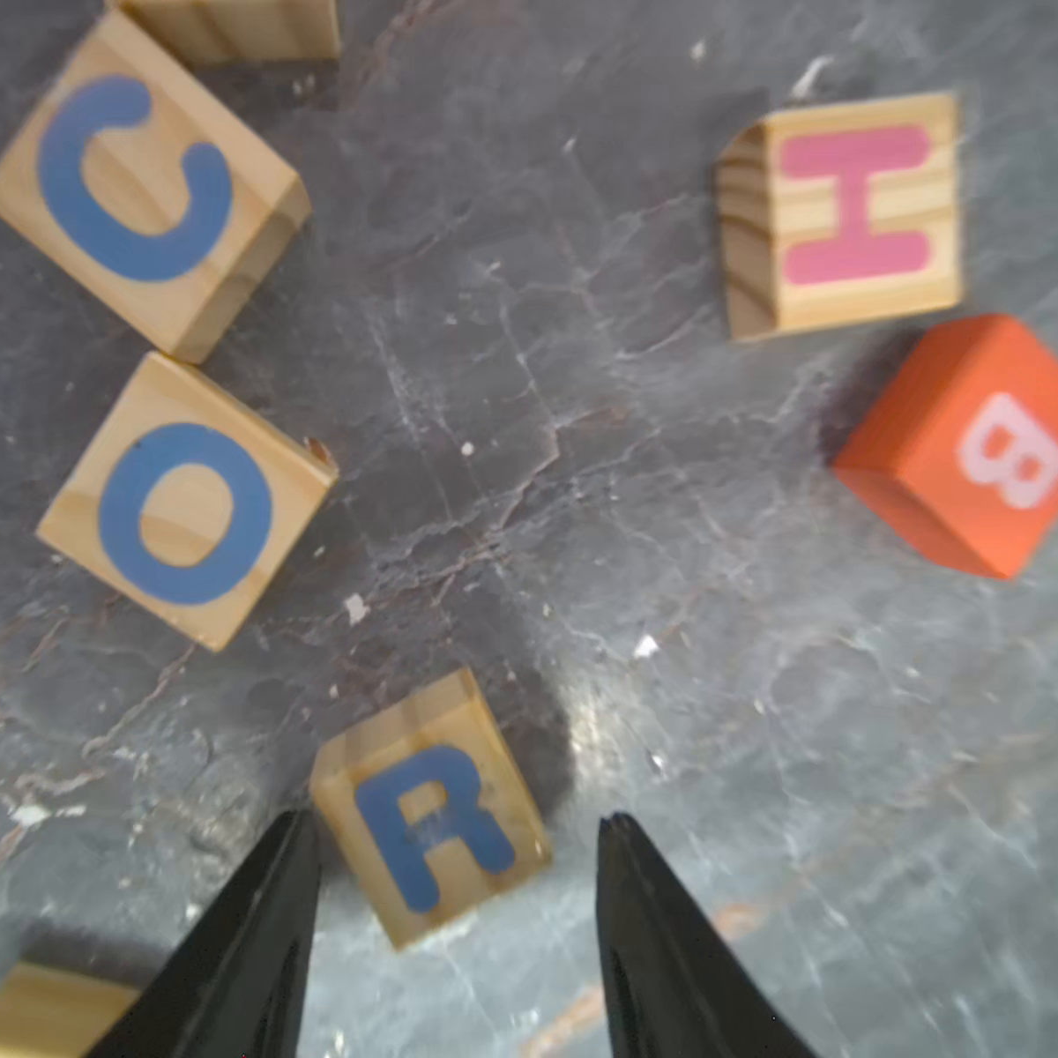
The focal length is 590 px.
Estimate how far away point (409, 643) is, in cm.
10.4
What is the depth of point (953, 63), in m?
0.101
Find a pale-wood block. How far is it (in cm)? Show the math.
Location: (193, 494)
Endpoints: (93, 439), (282, 559)
Span in pixels = sqrt((282 - 93)^2 + (559 - 439)^2) = 224 px
Physical span: about 3.0 cm
Depth = focal length * physical span / span in pixels = 590 * 3.0 / 224 = 7.9 cm
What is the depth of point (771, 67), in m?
0.099
